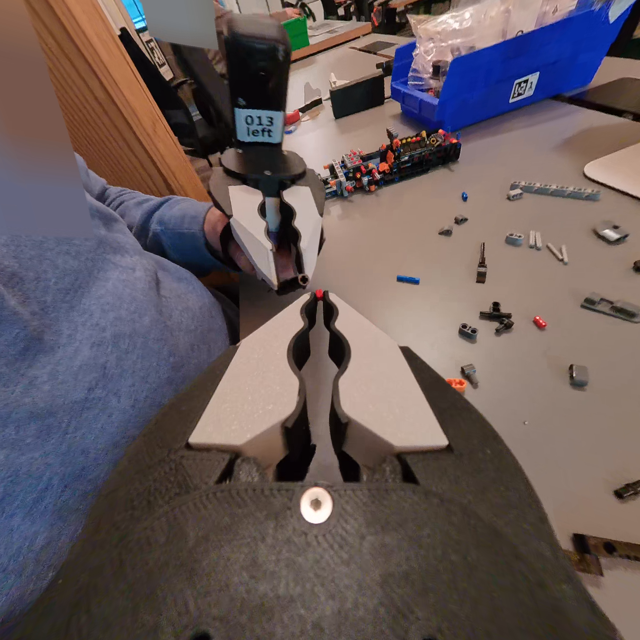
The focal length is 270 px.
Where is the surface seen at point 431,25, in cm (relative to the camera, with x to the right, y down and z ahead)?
(20.0, -52.7, 48.1)

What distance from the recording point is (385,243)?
0.337 meters

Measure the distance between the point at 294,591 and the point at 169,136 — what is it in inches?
32.60

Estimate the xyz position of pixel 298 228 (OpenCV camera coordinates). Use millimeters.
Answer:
(-15, -66, 193)

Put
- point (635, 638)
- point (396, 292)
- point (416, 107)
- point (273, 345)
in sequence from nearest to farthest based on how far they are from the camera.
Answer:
point (273, 345)
point (635, 638)
point (396, 292)
point (416, 107)

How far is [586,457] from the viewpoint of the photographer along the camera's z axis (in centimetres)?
16.6

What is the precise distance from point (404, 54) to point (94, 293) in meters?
0.695

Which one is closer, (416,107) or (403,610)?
(403,610)

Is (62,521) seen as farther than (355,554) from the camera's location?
Yes

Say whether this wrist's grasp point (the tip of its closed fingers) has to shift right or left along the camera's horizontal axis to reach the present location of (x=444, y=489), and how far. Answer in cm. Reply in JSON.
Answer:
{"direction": "right", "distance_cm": 2.5}

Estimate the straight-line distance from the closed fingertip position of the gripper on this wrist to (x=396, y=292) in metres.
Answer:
0.155

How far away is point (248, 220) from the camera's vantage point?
19.0 cm

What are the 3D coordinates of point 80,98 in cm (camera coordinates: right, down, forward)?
(-41.5, -38.4, 46.5)

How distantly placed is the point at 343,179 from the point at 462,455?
0.424 metres

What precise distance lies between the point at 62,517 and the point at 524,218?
0.451 metres

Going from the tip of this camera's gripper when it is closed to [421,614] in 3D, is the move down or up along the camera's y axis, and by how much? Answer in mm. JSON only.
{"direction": "down", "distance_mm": 57}

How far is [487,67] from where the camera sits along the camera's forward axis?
408 millimetres

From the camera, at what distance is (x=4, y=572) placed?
0.113 metres

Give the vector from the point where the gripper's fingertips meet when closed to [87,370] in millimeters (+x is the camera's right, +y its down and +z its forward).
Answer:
(-141, 46, 10)

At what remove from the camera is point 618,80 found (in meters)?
0.448

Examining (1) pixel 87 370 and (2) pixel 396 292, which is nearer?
(1) pixel 87 370

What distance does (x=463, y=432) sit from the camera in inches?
2.63

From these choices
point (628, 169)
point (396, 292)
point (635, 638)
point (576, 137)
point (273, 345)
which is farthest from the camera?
point (576, 137)

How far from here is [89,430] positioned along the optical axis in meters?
0.152

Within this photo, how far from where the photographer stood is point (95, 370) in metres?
0.166

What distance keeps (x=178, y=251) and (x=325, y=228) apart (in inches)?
7.78

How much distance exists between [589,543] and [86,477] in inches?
10.53
